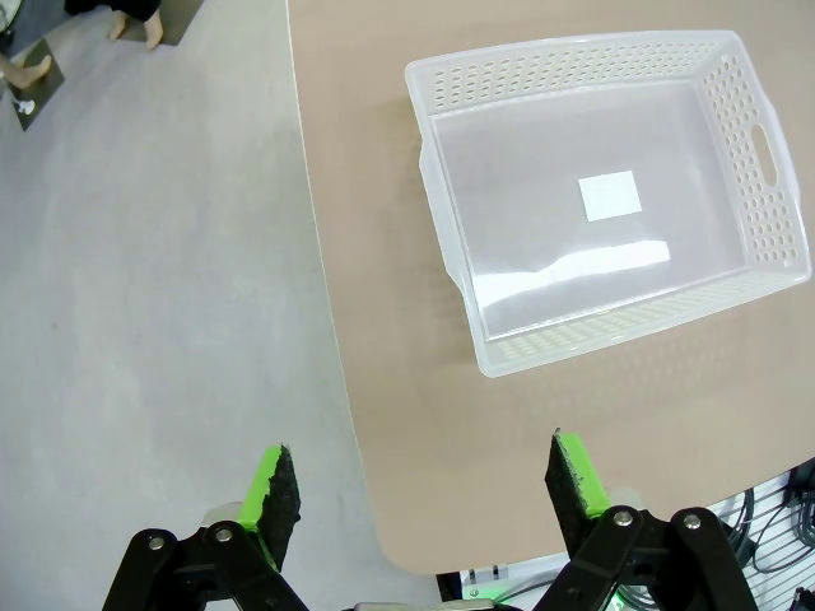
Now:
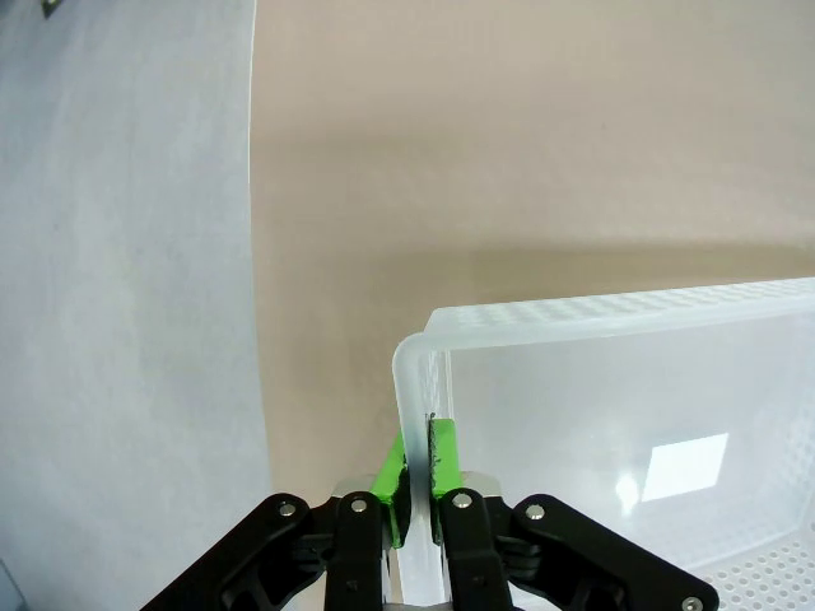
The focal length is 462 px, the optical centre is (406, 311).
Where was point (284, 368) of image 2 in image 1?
[337, 234]
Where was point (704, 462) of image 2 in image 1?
[637, 245]
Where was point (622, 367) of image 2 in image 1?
[549, 183]
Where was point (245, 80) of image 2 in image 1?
[219, 166]
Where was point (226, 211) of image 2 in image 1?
[218, 283]
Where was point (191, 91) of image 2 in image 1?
[171, 181]
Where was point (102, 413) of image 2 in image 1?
[119, 502]
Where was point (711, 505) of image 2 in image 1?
[659, 280]
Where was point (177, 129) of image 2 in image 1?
[163, 217]
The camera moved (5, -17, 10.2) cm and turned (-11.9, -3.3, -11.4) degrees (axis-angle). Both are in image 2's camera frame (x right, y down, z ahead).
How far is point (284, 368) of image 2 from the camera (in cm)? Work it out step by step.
In image 1: (337, 234)
Lens distortion: small
Without the rotation = (337, 234) rotated by (11.9, 3.3, 11.4) degrees = (388, 121)
Parallax in y = 121 - 368 = -247 px
Pixels from centre = 121 - 311 = -190 px
Depth = (focal length * move down - pixels from centre * move ahead) / parallax = (462 * (-17) - (-190) * 10.2) / (-247) = (-7854 - (-1938)) / (-247) = -5916 / (-247) = 24.0 cm
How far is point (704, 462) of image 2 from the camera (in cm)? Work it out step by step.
In image 1: (637, 245)
Lens distortion: too large to triangulate
Depth by eye: about 21.9 cm
